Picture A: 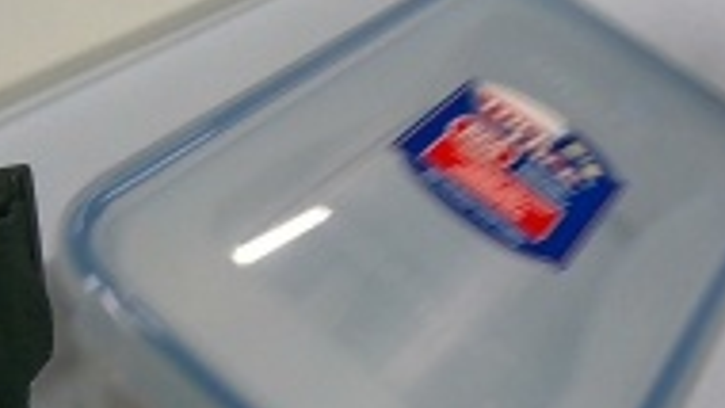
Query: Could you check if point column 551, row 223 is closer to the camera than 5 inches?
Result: No
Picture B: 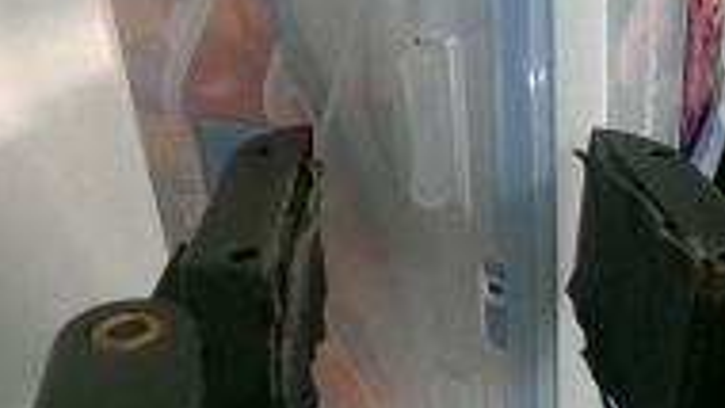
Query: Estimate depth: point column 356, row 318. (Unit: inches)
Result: 5.0 inches
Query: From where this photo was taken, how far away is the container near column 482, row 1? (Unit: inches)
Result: 3.4 inches
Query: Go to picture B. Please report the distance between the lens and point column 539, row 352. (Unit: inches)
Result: 4.0 inches
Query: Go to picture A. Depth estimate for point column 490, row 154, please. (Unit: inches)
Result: 8.5 inches
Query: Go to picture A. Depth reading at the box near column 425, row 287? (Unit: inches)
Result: 7.2 inches
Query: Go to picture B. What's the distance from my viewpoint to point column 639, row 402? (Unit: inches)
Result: 3.4 inches
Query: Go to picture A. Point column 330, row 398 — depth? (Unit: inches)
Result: 6.3 inches
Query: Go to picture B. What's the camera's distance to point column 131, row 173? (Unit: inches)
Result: 6.3 inches
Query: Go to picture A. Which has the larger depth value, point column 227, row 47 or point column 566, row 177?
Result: Point column 227, row 47
